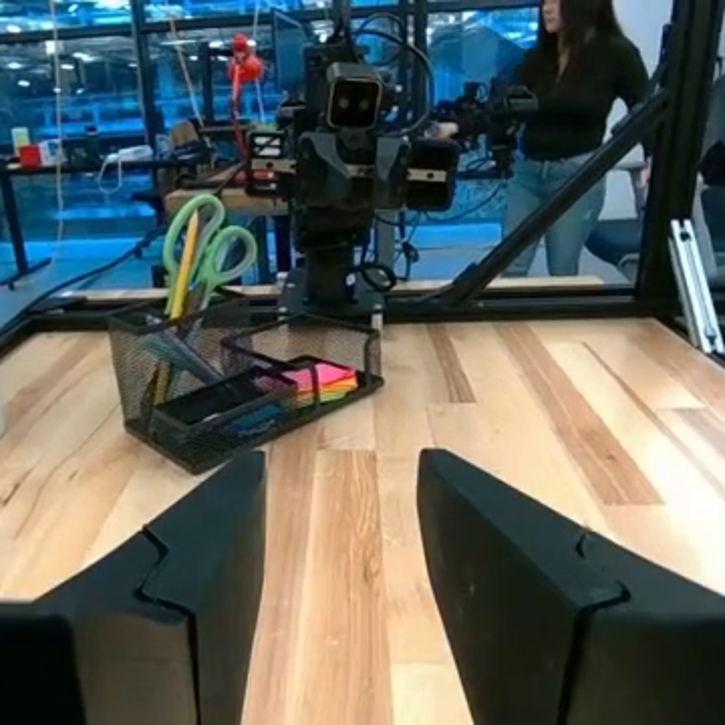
Operator: Quick one: fingertip distance to the organizer at (230, 379) in cm? Roughly is fine.
Robot: 43cm
